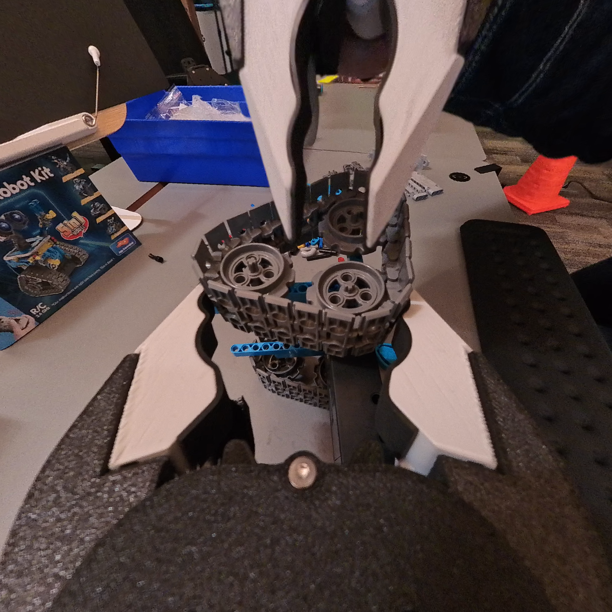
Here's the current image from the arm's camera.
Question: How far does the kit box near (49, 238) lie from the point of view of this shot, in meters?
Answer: about 0.276 m

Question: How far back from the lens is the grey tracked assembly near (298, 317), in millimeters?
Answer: about 101 mm

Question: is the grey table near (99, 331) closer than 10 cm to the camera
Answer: no

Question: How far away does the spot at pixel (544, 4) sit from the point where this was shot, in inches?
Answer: about 5.6 in

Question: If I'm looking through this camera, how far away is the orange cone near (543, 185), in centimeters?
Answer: about 151.8 cm

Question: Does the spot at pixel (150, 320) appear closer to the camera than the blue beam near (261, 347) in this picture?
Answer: no

